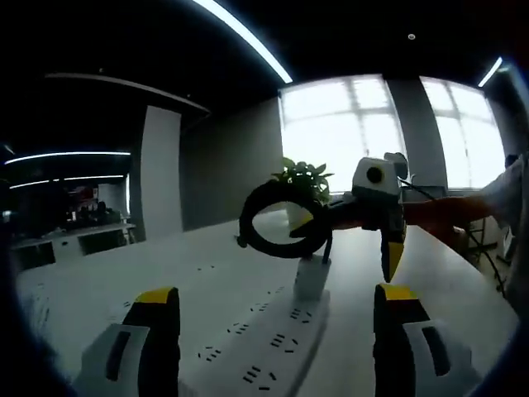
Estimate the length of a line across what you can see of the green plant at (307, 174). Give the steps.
Real span ≈ 27.5 cm
Edges: (284, 163), (328, 185)
Span in pixels = √((328 − 284)² + (185 − 163)²) = 49 px
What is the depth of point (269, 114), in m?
2.460
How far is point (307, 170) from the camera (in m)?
0.906
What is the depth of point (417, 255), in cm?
30.4
